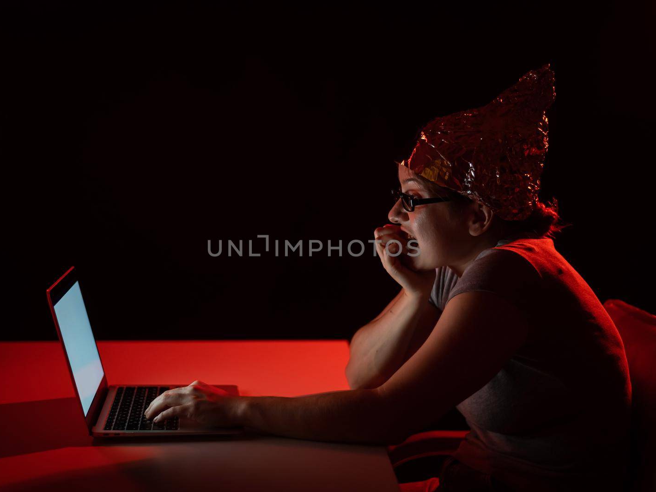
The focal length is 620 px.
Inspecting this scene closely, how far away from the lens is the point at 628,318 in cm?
150

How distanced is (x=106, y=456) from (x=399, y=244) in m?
0.93

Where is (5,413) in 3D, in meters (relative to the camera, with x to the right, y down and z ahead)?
(-0.73, 0.38, 1.38)

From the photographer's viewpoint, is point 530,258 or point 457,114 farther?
point 457,114

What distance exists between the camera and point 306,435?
126cm

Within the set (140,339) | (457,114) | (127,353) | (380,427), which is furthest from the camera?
(140,339)

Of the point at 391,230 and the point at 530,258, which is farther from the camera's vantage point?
the point at 391,230

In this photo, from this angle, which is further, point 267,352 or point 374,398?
point 267,352

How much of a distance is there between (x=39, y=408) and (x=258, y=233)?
1312 mm

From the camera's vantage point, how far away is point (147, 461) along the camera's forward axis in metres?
1.18

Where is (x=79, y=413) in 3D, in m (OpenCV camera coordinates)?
(-0.57, 0.38, 1.40)

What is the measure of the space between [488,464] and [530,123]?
0.76 meters

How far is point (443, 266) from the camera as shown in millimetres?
1705

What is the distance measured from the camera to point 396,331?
1661 mm

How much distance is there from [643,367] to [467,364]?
452mm

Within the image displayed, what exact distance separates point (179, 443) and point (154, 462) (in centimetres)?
8

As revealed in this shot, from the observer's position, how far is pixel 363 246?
2.66m

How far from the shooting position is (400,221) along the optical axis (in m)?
1.55

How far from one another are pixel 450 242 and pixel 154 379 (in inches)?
32.7

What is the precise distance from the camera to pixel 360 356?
1.68 meters

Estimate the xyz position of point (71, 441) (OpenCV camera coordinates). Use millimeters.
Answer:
(-530, 403, 1268)

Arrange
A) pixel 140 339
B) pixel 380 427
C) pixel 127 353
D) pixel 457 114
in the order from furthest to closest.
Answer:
1. pixel 140 339
2. pixel 127 353
3. pixel 457 114
4. pixel 380 427

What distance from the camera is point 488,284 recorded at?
1.20 m
